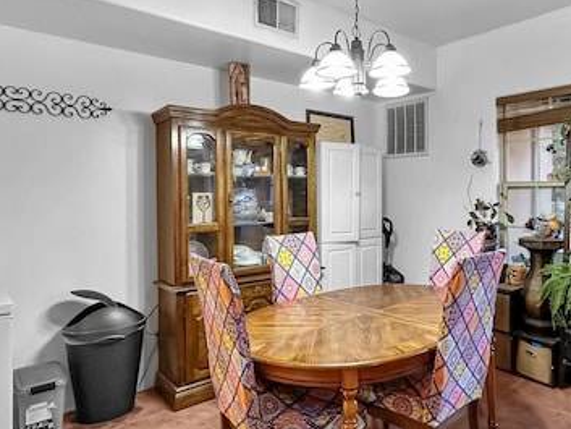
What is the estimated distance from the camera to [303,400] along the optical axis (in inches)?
70.4

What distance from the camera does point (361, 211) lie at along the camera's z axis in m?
3.90

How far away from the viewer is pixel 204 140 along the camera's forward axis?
3074 millimetres

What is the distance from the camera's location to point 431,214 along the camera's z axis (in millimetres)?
4058

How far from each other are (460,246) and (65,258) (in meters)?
2.55

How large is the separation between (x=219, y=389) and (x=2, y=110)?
215 centimetres

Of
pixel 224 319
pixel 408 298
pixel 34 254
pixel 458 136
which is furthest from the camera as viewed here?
pixel 458 136

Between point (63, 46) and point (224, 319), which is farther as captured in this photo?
point (63, 46)

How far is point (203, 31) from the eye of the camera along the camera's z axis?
270cm

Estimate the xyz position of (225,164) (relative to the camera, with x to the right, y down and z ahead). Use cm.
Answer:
(-39, -36, 311)

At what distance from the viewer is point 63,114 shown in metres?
2.95

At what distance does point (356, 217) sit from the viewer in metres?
3.85

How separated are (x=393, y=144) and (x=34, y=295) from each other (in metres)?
3.31

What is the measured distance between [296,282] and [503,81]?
2472 mm

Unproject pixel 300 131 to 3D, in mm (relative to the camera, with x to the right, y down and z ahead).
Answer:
(143, -664, 3427)

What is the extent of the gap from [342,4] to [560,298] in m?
2.57

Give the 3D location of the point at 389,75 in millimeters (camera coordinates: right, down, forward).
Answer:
(526, -694, 2062)

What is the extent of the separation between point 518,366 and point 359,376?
2169mm

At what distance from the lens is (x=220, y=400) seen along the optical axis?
182 cm

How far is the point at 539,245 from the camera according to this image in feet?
9.47

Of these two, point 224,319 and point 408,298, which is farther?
point 408,298

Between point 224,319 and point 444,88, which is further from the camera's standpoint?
point 444,88

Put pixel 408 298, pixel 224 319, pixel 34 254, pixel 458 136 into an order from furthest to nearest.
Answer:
1. pixel 458 136
2. pixel 34 254
3. pixel 408 298
4. pixel 224 319
